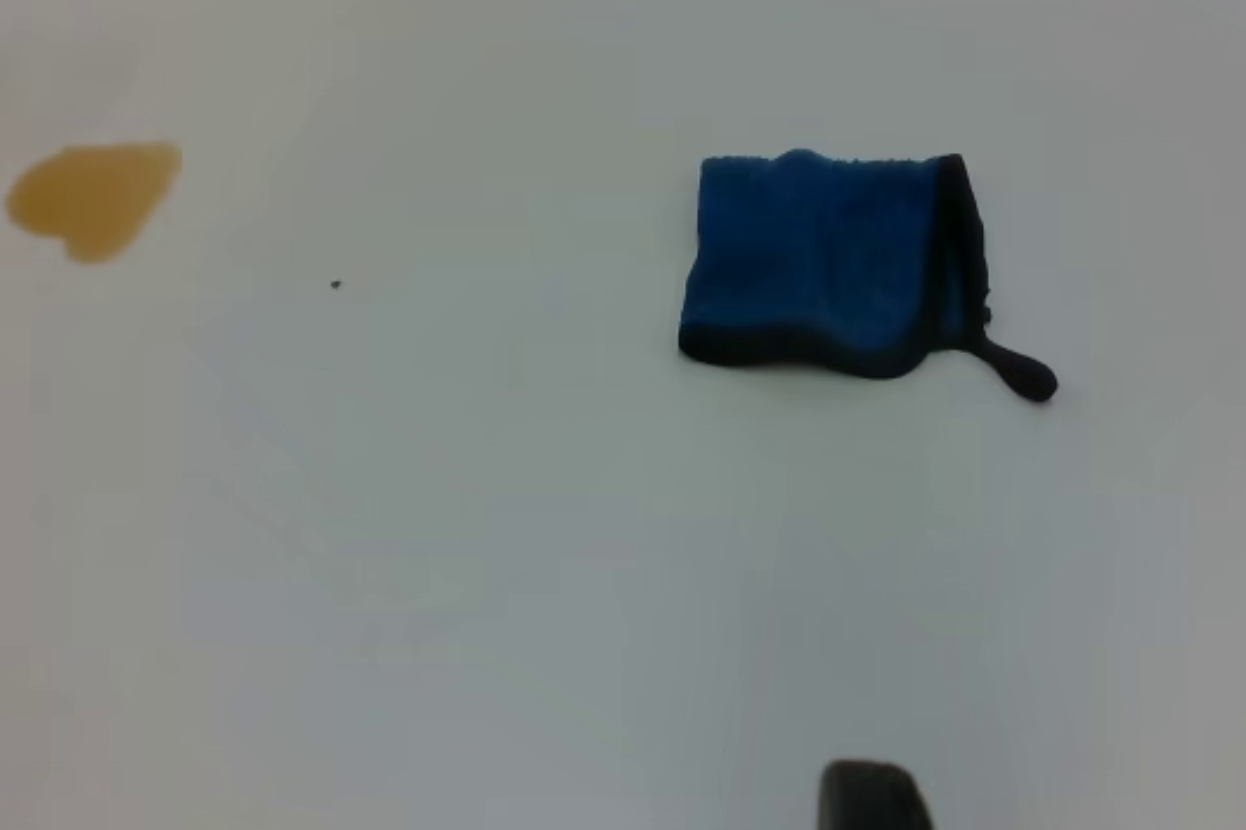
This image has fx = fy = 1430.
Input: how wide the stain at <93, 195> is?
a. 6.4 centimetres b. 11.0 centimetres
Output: a
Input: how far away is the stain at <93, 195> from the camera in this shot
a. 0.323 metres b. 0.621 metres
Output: b
